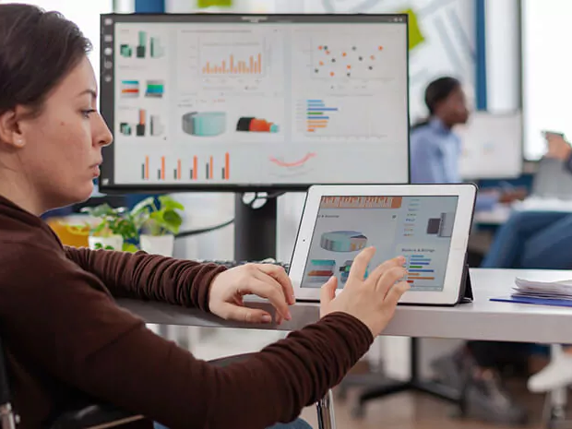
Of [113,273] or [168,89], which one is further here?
[168,89]

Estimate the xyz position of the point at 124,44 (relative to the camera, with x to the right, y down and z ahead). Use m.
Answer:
(-0.32, -0.34, 1.72)

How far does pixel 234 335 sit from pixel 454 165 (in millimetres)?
1255

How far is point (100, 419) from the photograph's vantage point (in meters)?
0.83

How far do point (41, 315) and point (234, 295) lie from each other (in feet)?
1.26

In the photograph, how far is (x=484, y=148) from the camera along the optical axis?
15.3ft

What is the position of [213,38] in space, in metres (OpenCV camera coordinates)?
(-0.14, -0.35, 1.73)

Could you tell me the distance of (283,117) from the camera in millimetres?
1732

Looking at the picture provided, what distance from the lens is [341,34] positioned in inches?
67.9

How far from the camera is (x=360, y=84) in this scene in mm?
1721

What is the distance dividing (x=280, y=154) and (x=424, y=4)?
411 cm

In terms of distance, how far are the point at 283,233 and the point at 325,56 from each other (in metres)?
1.77

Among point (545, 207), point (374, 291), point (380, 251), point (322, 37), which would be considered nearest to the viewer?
point (374, 291)

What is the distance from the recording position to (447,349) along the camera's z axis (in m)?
3.69

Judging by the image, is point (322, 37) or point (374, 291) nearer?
point (374, 291)

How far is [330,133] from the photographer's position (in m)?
1.72

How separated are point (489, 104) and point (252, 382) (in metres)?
5.18

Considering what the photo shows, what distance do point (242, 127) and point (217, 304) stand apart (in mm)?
653

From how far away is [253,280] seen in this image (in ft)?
3.60

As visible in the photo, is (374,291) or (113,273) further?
(113,273)

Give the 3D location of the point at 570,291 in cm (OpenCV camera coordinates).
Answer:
(38, 10, 116)

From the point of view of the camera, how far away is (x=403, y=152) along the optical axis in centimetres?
172

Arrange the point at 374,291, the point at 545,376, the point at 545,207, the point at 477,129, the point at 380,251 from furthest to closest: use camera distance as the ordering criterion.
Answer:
the point at 477,129 > the point at 545,207 > the point at 545,376 > the point at 380,251 > the point at 374,291
